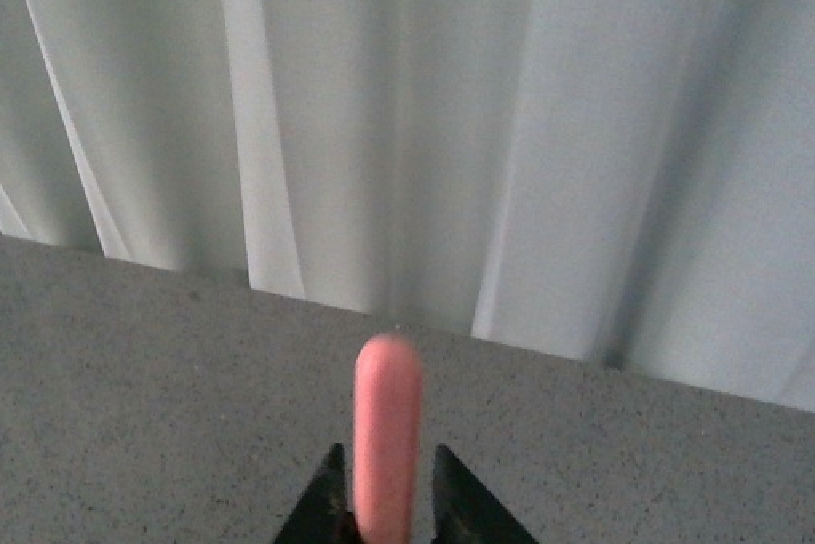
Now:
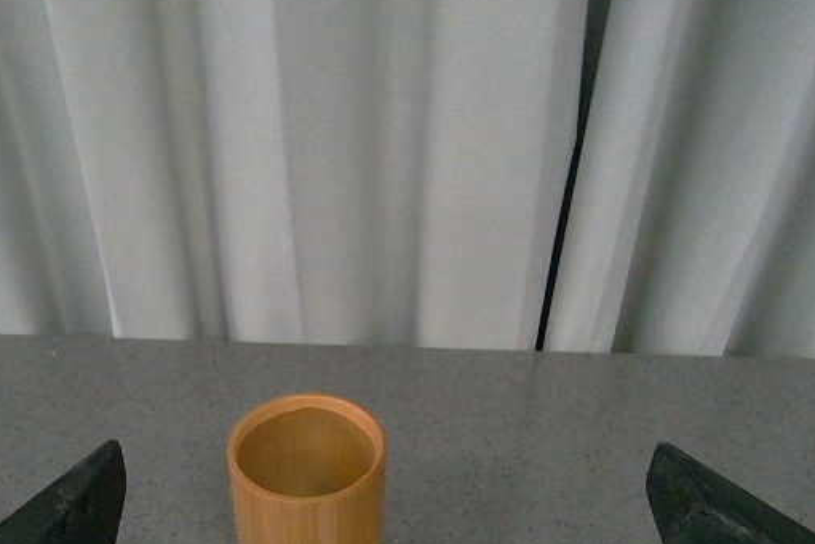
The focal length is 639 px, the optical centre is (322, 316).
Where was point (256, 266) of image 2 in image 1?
[753, 287]
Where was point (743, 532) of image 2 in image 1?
on the gripper
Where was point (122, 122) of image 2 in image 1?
[616, 38]
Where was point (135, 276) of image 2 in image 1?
[540, 268]
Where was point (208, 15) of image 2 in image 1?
out of view
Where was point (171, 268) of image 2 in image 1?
[597, 263]
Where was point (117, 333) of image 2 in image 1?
[482, 333]
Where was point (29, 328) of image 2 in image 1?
[360, 303]
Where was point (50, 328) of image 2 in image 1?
[381, 303]
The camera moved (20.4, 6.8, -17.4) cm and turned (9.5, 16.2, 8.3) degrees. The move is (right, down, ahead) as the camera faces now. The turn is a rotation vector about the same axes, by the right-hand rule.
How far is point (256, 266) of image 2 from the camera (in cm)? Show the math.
In image 1: (753, 287)
Lens distortion: small
With the camera's turn undone = (753, 287) rotated by (-9.5, -16.2, -8.3) degrees = (527, 348)
Disparity in x = 527 - 256 = 271 px
Pixels from centre = 527 - 322 = 205 px
Depth = (focal length · move right - pixels from centre · move ahead) / disparity = (639 · 20.4 - 205 · (-17.4)) / 271 = (13035.6 - (-3567)) / 271 = 16602.6 / 271 = 61.3 cm
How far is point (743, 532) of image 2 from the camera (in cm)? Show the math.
In image 1: it moves with the camera, so can't triangulate
Depth ≈ 7.9 cm
